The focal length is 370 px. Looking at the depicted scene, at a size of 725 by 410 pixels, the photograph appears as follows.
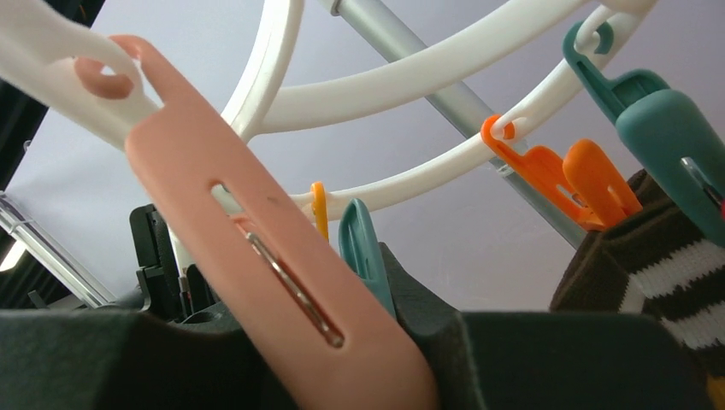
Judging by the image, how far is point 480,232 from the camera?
1.801 ft

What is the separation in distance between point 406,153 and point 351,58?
160 mm

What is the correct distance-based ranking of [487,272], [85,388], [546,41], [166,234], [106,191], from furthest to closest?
[106,191] > [487,272] > [546,41] > [166,234] > [85,388]

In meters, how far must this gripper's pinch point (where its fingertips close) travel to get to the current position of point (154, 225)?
0.217

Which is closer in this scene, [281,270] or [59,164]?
[281,270]

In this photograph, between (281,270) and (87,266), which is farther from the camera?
(87,266)

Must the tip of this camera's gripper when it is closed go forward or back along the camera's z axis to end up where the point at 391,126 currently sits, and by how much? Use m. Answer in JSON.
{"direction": "forward", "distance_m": 0.394}

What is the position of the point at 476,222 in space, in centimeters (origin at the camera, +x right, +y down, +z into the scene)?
(17.5, 2.9, 54.7)

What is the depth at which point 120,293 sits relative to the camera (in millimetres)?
713

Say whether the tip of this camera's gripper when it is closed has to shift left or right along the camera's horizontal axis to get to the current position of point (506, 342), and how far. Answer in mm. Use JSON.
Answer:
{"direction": "right", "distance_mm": 19}

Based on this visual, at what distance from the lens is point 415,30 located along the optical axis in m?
0.508

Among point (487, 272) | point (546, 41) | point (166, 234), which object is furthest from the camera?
point (487, 272)

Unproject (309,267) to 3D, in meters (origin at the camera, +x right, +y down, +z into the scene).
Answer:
(-0.008, 0.011, 0.061)

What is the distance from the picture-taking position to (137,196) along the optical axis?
25.68 inches

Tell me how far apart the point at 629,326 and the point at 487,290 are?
1.880 feet

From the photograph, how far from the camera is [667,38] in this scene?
0.452m

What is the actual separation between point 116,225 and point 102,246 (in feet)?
0.205

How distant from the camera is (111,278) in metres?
0.710

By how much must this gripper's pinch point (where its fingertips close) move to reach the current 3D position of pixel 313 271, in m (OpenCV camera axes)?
(-0.002, -0.008, -0.088)

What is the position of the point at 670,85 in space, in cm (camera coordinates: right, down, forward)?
(39.6, -14.9, 46.2)

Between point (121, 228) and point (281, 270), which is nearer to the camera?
point (281, 270)

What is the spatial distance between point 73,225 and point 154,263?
0.549 meters

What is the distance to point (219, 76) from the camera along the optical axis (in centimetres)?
58.3

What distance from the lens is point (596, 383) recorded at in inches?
1.17

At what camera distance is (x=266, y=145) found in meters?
0.591

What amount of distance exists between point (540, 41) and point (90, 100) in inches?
21.03

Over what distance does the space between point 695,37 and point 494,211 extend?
316 millimetres
